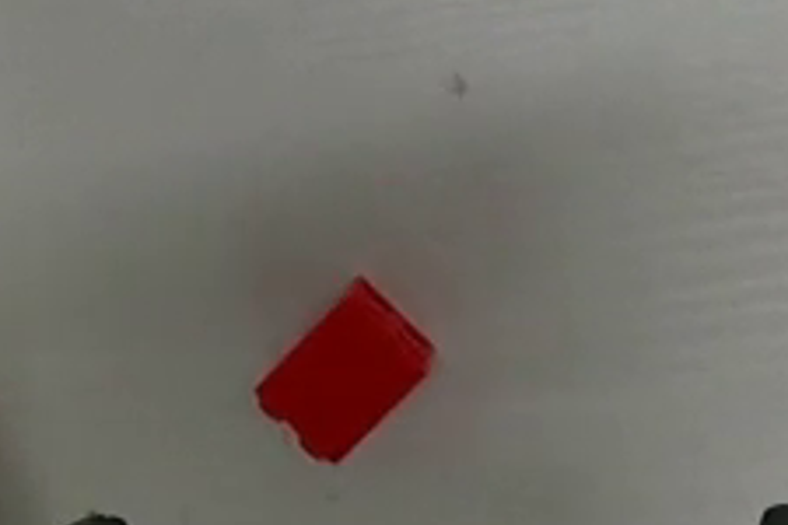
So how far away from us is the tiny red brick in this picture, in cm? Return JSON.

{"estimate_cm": 19.5}

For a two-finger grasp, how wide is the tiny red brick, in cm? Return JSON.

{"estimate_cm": 2.3}

